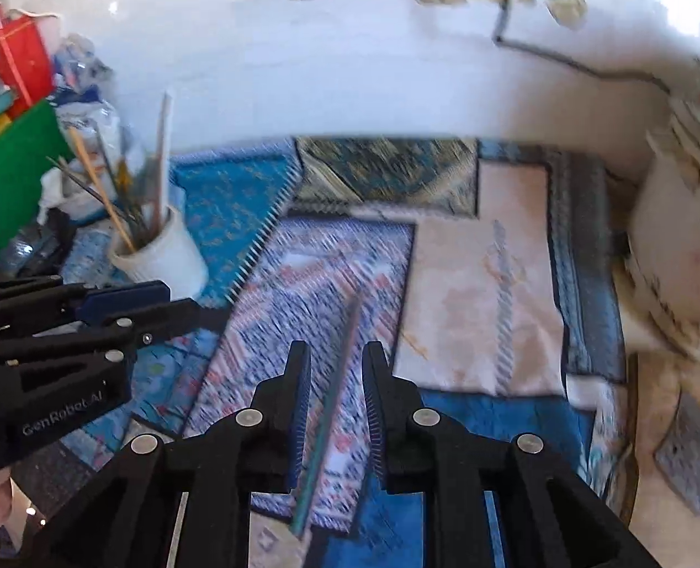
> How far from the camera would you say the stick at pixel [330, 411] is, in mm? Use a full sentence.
In camera coordinates, the stick at pixel [330, 411] has a depth of 271 mm.
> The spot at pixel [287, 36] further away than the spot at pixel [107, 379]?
Yes.
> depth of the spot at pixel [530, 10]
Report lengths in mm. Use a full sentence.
The camera depth at the spot at pixel [530, 10] is 222 mm.
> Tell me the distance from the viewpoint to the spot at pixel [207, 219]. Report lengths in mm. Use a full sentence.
Along the camera's viewing axis, the spot at pixel [207, 219] is 432 mm out.
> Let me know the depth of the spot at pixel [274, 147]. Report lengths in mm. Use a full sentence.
The spot at pixel [274, 147] is at a depth of 430 mm.
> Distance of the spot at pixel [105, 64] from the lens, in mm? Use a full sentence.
The distance from the camera to the spot at pixel [105, 64] is 351 mm.
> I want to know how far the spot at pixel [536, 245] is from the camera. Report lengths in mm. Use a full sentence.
The distance between the camera and the spot at pixel [536, 245] comes out to 350 mm.
